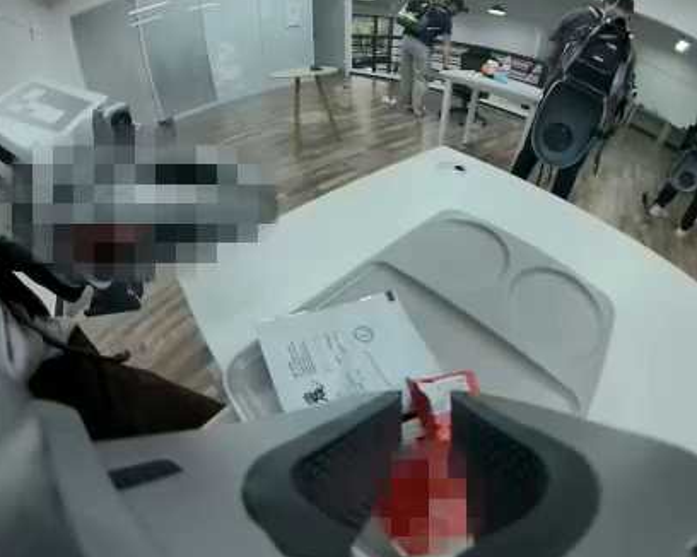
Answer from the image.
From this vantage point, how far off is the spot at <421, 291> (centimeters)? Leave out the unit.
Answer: 19
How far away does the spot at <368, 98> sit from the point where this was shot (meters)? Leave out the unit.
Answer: 3.48
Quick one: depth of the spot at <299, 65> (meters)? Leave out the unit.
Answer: 4.25
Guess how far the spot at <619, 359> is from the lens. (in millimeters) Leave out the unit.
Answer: 181
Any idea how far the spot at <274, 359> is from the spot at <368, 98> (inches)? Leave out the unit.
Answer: 171
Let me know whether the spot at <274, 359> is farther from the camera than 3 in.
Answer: Yes.
